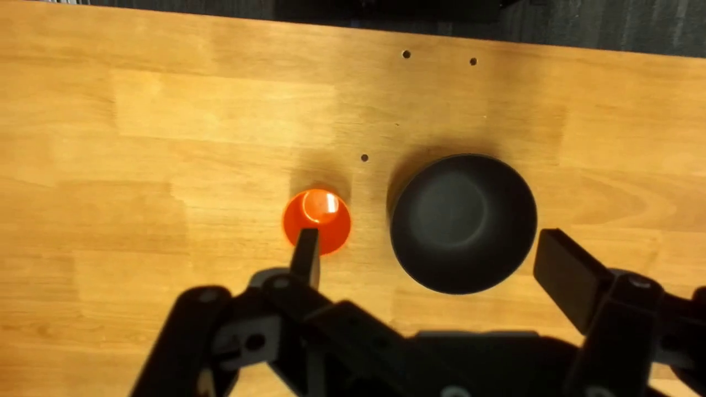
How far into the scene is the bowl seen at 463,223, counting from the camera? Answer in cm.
~52.7 centimetres

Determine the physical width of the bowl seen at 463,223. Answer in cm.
~17.1 centimetres

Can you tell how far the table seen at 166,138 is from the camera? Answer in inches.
~19.8 inches

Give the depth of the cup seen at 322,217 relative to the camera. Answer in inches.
~20.8 inches

